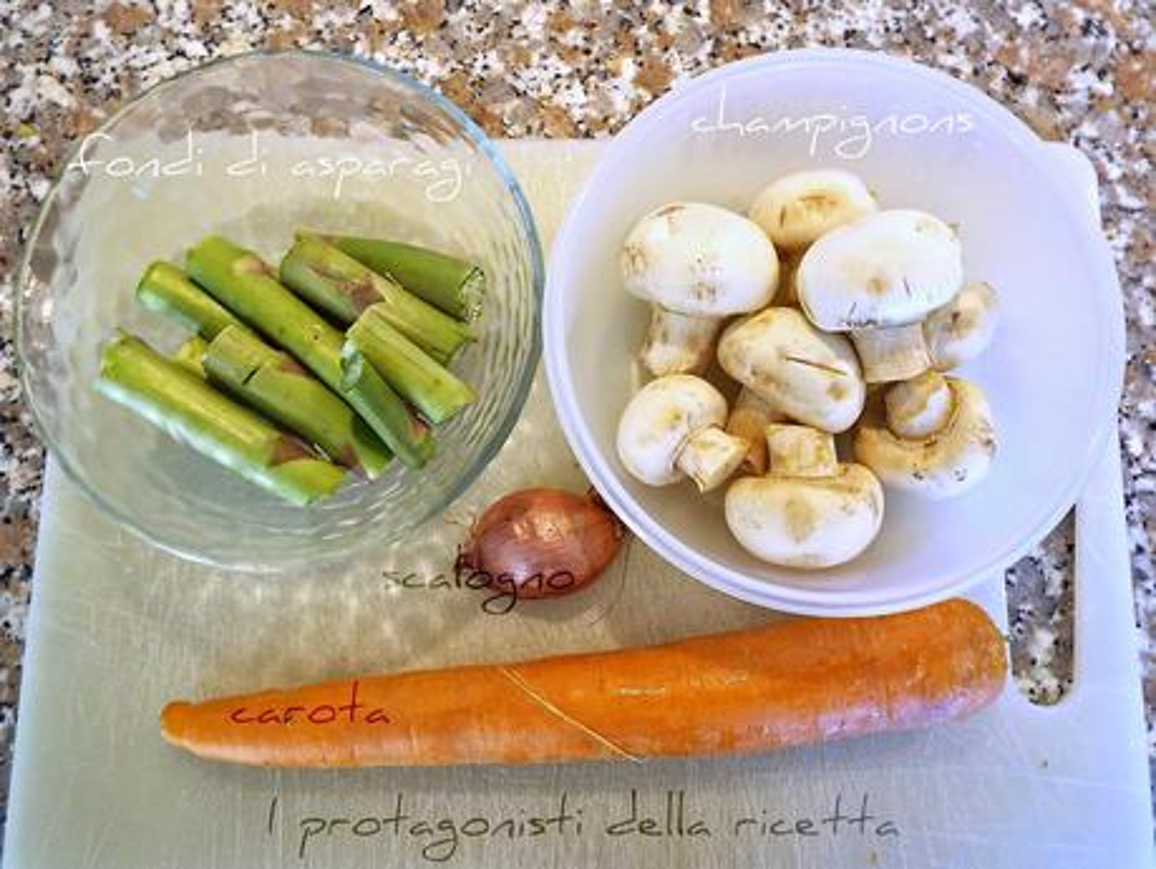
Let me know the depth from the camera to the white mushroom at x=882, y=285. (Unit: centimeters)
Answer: ~38.1 centimeters
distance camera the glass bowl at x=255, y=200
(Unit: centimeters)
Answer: ~44.3 centimeters
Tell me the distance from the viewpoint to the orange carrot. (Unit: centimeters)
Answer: ~41.5 centimeters
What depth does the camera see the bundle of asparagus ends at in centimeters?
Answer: ~41.3 centimeters
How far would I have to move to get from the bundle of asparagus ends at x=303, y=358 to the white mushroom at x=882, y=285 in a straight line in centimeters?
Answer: ~14.0 centimeters
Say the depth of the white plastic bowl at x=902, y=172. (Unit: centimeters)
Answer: ~43.3 centimeters
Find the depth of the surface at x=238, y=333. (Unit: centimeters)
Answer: ~40.9 centimeters
